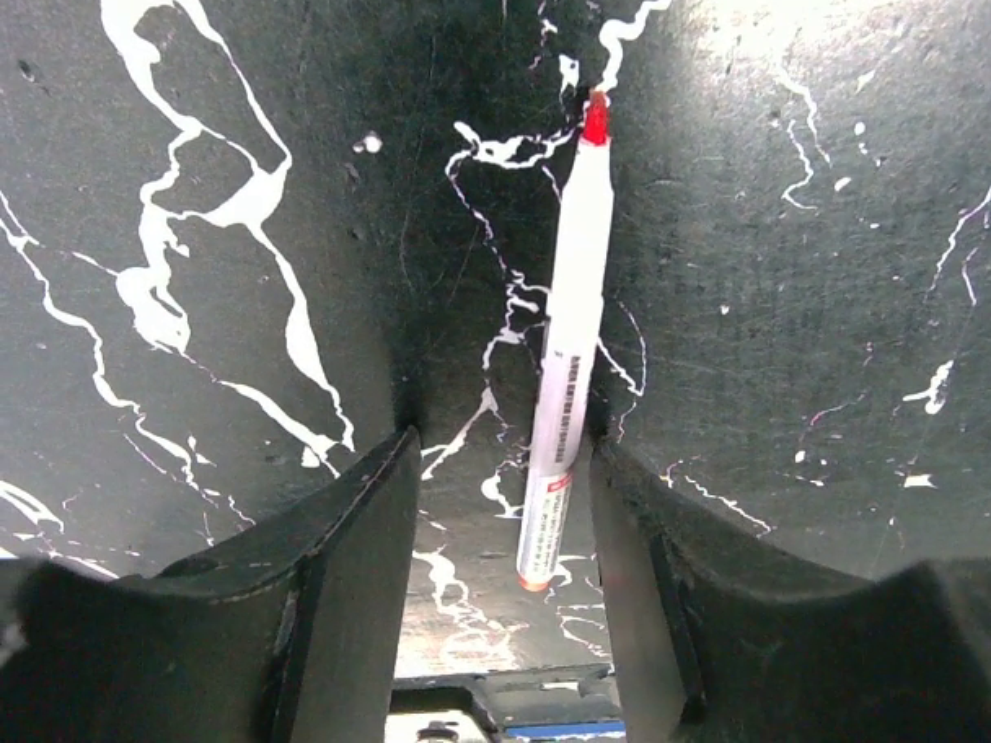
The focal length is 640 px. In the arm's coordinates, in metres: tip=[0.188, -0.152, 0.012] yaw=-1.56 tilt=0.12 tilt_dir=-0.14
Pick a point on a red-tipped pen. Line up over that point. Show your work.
Red-tipped pen: pixel (595, 127)
Where the gripper would land: (502, 437)
Gap right in the image ≈ 0.015 m
Gap up in the image ≈ 0.077 m
Image right, in the arm's axes = (cos(yaw), sin(yaw)) = (cos(-1.56), sin(-1.56)) = (0.011, -1.000)
Image up, in the arm's axes = (-sin(yaw), cos(yaw)) = (1.000, 0.011)
Move = gap right * image right + gap up * image up = 0.015 * (0.011, -1.000) + 0.077 * (1.000, 0.011) = (0.077, -0.014) m
New position = tip + move = (0.188, -0.152) + (0.077, -0.014) = (0.265, -0.166) m
Length of the move = sqrt(0.077^2 + (-0.014)^2) = 0.078 m
Already lined up (within 0.02 m)? 0.078 >= 0.02, so no
